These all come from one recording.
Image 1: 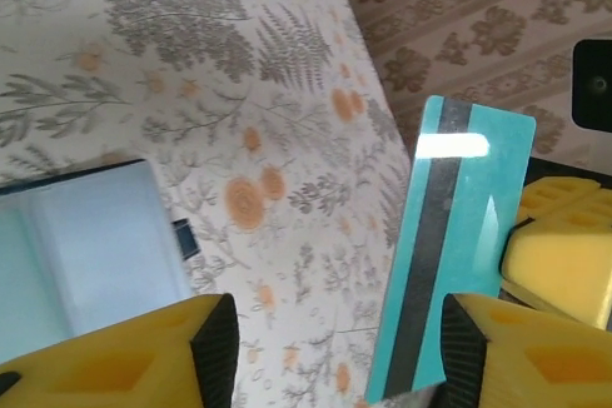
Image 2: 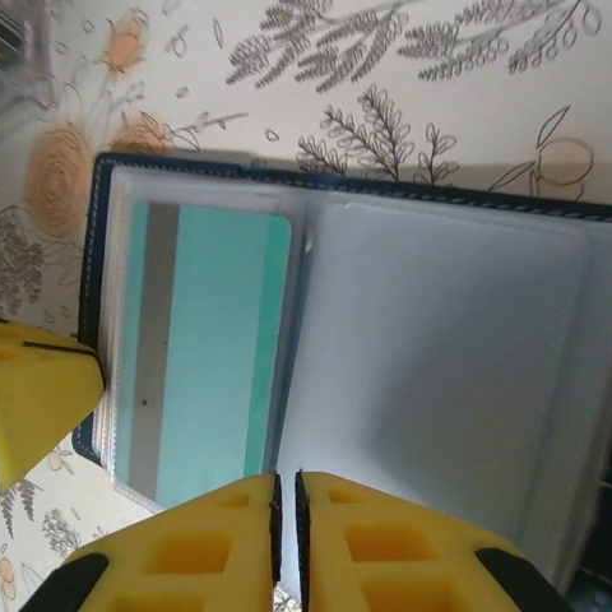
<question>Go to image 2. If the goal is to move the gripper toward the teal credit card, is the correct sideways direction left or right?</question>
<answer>left</answer>
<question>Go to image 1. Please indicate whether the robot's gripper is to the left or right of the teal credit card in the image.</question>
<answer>left</answer>
